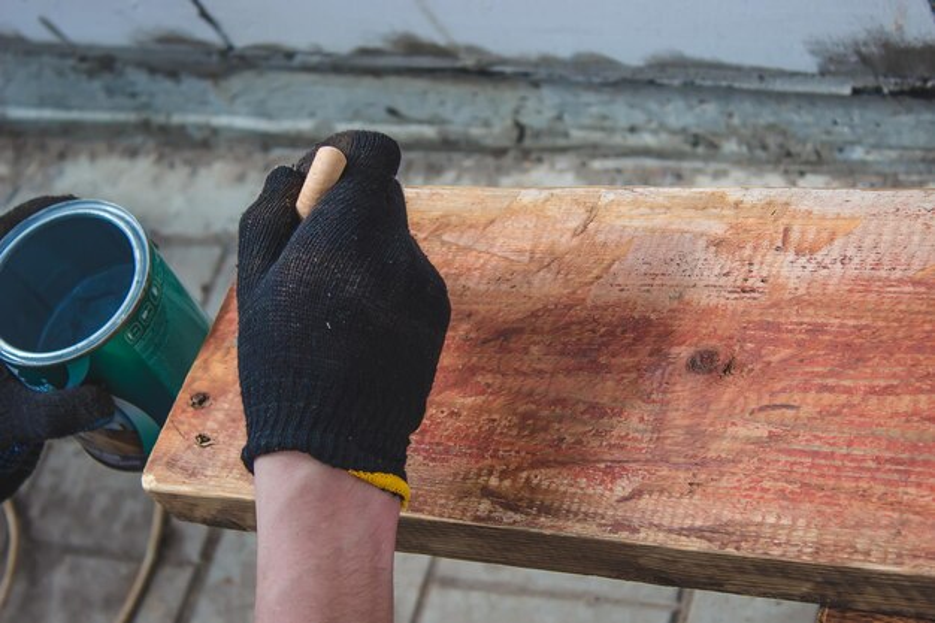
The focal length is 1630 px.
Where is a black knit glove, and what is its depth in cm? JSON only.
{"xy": [336, 317], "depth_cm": 76.3}
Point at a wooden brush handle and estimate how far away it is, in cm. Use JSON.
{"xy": [320, 178], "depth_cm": 81.0}
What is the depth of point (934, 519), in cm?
71.4
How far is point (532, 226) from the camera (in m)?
0.880
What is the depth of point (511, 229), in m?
0.884
